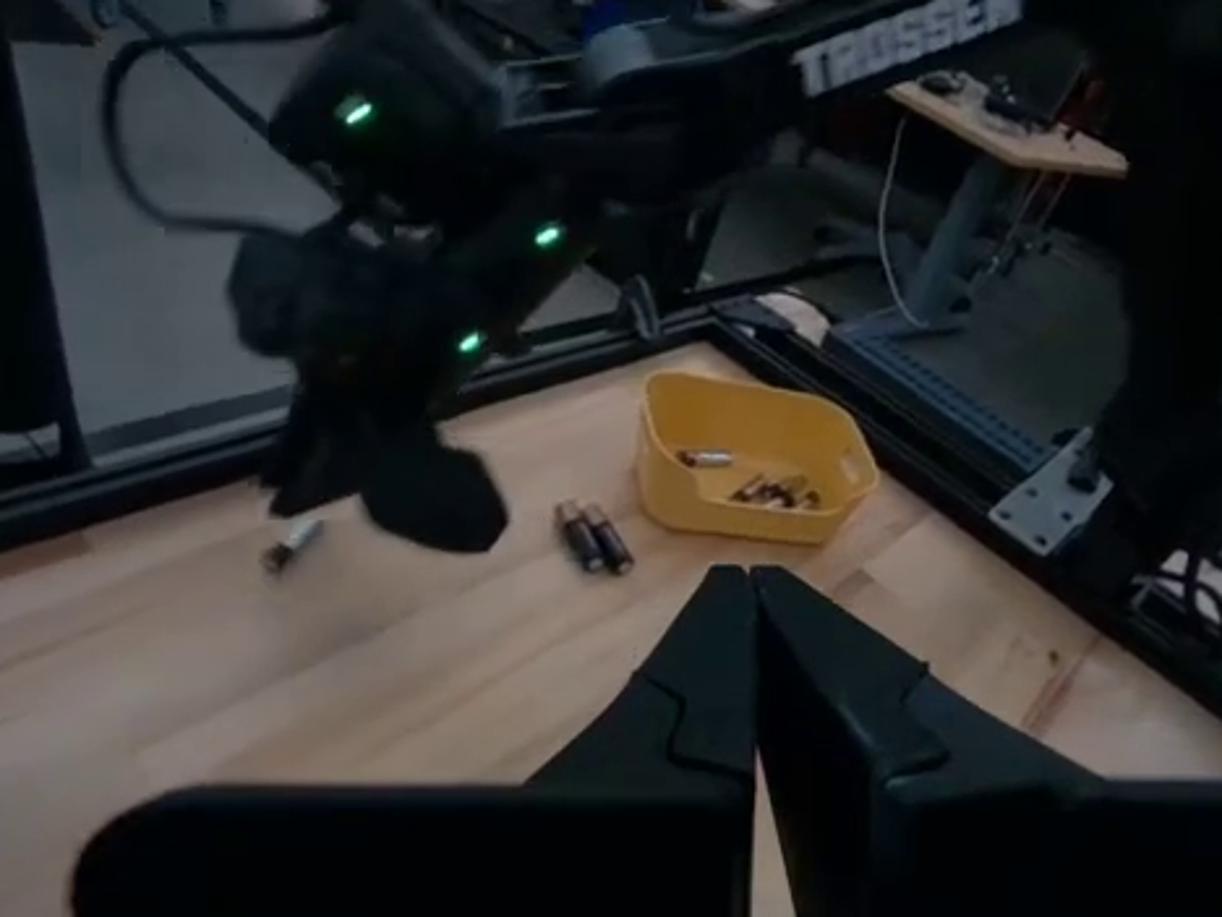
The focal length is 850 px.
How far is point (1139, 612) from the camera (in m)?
0.580
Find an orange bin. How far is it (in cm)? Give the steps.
Pixel: (784, 432)
Edges: (640, 446), (878, 476)
Apparent size = √((878 − 640)² + (476 − 446)²) = 240 px
Real size ≈ 16.0 cm
Depth = focal length × real size / apparent size = 850 × 16.0 / 240 = 56.7 cm
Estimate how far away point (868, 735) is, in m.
0.063
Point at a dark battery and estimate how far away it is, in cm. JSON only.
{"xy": [575, 529], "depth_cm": 50.7}
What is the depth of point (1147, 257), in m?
0.431
